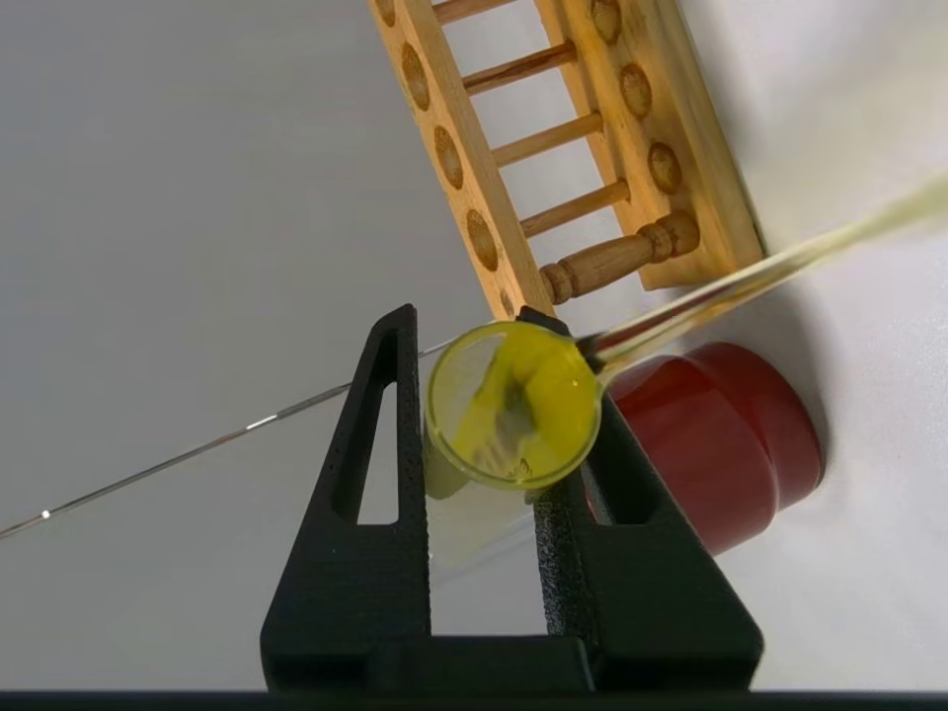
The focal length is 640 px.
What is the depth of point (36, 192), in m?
0.38
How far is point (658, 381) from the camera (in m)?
0.24
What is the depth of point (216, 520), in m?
0.41
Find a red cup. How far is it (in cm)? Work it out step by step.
Pixel: (711, 408)
Edge pixels: (679, 357), (776, 511)
Span in pixels = √((776 − 679)² + (511 − 357)²) = 182 px
Actual span ≈ 6.5 cm
Depth = focal length × actual span / span in pixels = 640 × 6.5 / 182 = 22.9 cm
